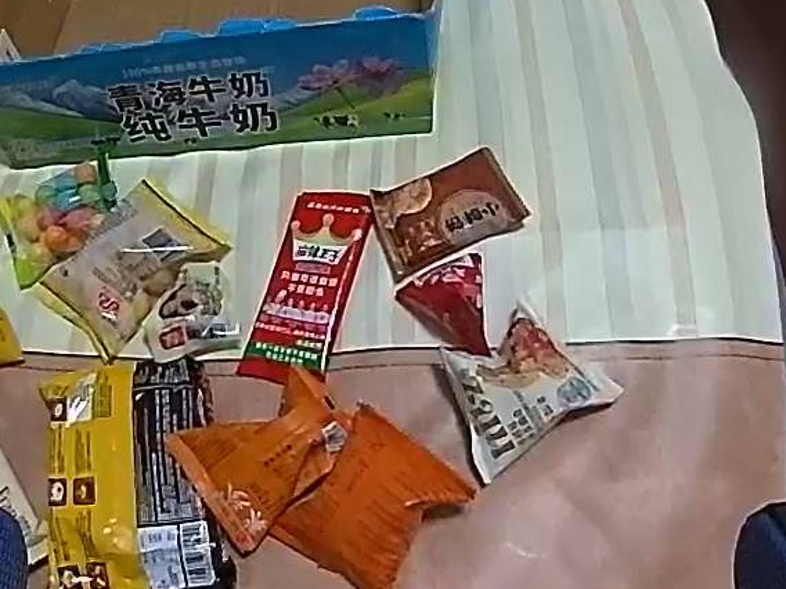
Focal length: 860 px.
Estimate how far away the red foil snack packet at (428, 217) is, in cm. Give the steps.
True span ~ 9.3 cm
Edges: (381, 238), (508, 183)
Apparent span = sqrt((508 - 381)**2 + (238 - 183)**2) = 138 px
Depth = focal length * true span / apparent span = 860 * 9.3 / 138 = 58.0 cm
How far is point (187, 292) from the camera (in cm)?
56.0
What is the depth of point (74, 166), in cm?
62.0
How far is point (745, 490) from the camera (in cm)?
45.4
